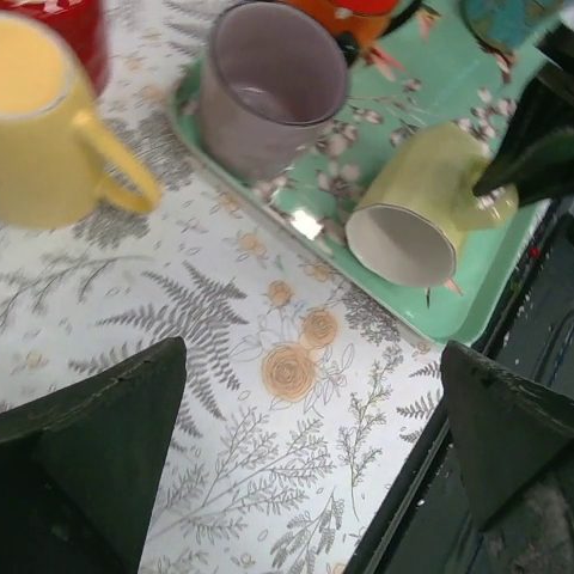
Tell me if the fingertips are on the left or right side of the green tray at pixel <427, 74> as seen in the image.
Answer:
left
Tell me if the gripper is on the right or left side of the pale yellow-green ceramic mug at pixel <408, 227> as shown in the photo.
Answer:
left
which direction does the red mug at pixel <73, 20> need to go to line up with the gripper, right or left as seen in the picture?
Answer:
right
Would the fingertips overshoot the red mug at pixel <73, 20> if the gripper advanced 10 cm? True or false?
Answer:
false
